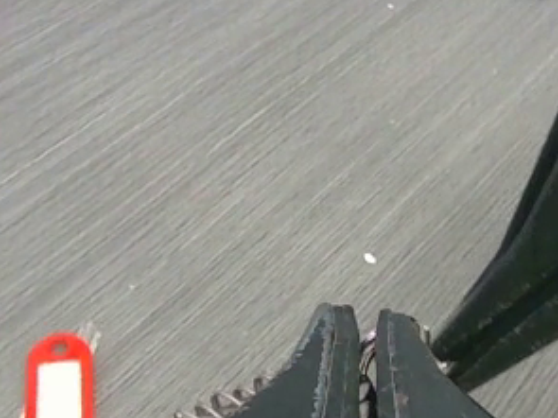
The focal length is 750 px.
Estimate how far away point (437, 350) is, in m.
0.167
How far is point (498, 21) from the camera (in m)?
0.418
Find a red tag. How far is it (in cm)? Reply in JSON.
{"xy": [59, 409], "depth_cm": 25.7}
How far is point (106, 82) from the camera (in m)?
0.355
